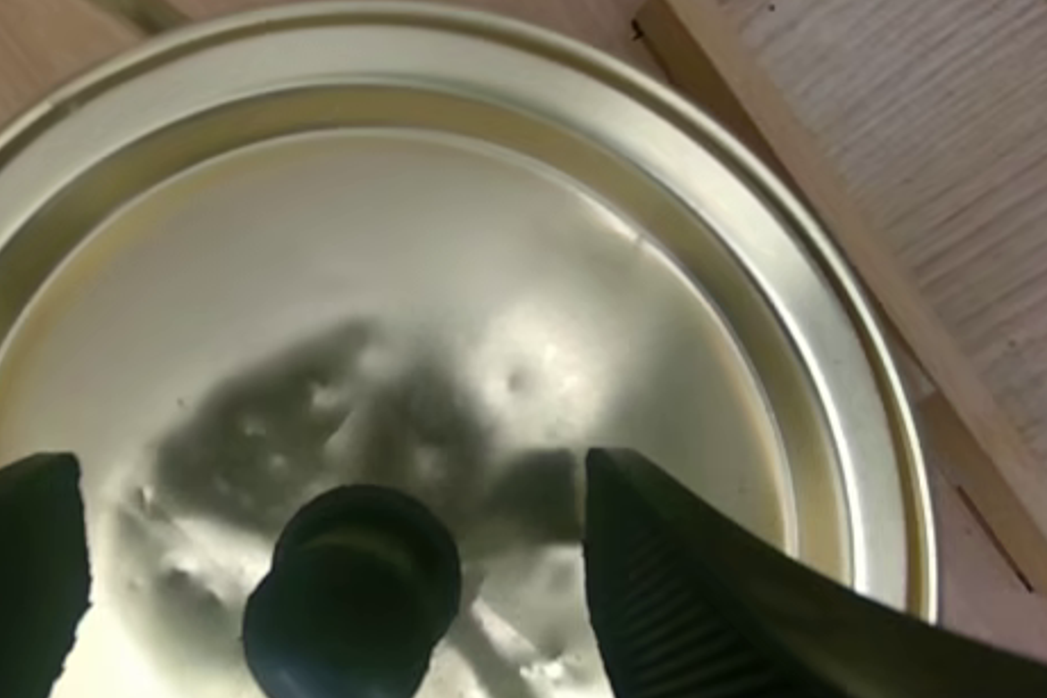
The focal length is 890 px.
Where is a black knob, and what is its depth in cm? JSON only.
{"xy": [348, 603], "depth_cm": 10.6}
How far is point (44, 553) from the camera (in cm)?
10.4
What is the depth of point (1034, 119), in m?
0.194
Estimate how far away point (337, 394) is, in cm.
13.4
